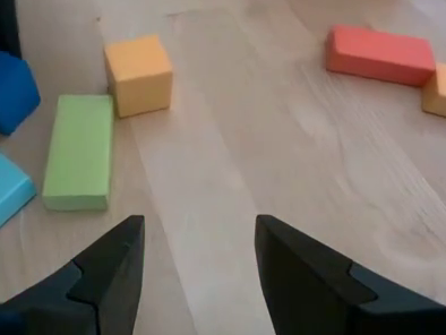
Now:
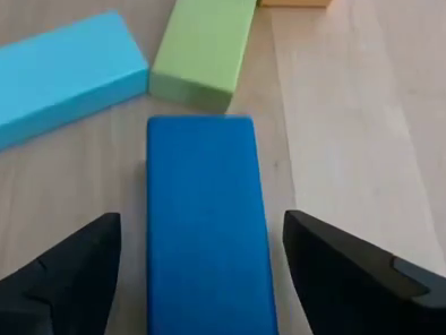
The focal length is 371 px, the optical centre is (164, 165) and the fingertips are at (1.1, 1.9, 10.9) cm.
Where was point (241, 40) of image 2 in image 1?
[105, 153]
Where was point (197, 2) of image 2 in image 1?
[67, 133]
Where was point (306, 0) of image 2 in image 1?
[151, 107]
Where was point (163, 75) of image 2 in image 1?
[51, 196]
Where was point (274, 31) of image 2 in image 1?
[134, 133]
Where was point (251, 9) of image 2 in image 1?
[109, 127]
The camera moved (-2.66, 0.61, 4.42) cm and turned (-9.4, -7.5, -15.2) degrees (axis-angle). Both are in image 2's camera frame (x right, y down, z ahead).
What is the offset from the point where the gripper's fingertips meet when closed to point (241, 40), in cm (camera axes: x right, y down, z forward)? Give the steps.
Same point in image 1: (105, 153)
Lens distortion: small
With the camera's turn undone = (105, 153) rotated by (9.4, 7.5, 15.2) degrees = (166, 83)
Disparity in x = 166 - 241 = -75 px
Pixels from centre = 166 - 164 = 2 px
Depth = (focal length * move right - pixels from centre * move ahead) / disparity = (371 * (-2.66) - 2 * 4.42) / (-75) = (-986.86 - 8.84) / (-75) = -995.7 / (-75) = 13.3 cm
Right of the camera = (x - centre x) * depth / focal length = (241 - 164) * 13.3 / 371 = 2.8 cm
Down from the camera = (y - centre y) * depth / focal length = (40 - 165) * 13.3 / 371 = -4.5 cm
Offset = (right, down, depth) - fingertips = (2.8, -4.5, 13.3) - (1.1, 1.9, 10.9) = (1.7, -6.4, 2.4) cm
Between the fingers? no
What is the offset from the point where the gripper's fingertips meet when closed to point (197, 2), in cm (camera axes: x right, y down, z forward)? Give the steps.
Same point in image 1: (67, 133)
Lens distortion: small
With the camera's turn undone = (67, 133) rotated by (9.4, 7.5, 15.2) degrees = (135, 54)
Disparity in x = 135 - 197 = -62 px
Pixels from centre = 135 - 164 = -29 px
Depth = (focal length * move right - pixels from centre * move ahead) / disparity = (371 * (-2.66) - (-29) * 4.42) / (-62) = (-986.86 - (-128.18)) / (-62) = -858.68 / (-62) = 13.8 cm
Right of the camera = (x - centre x) * depth / focal length = (197 - 164) * 13.8 / 371 = 1.2 cm
Down from the camera = (y - centre y) * depth / focal length = (2 - 165) * 13.8 / 371 = -6.1 cm
Offset = (right, down, depth) - fingertips = (1.2, -6.1, 13.8) - (1.1, 1.9, 10.9) = (0.1, -8.0, 2.9) cm
Between the fingers? no
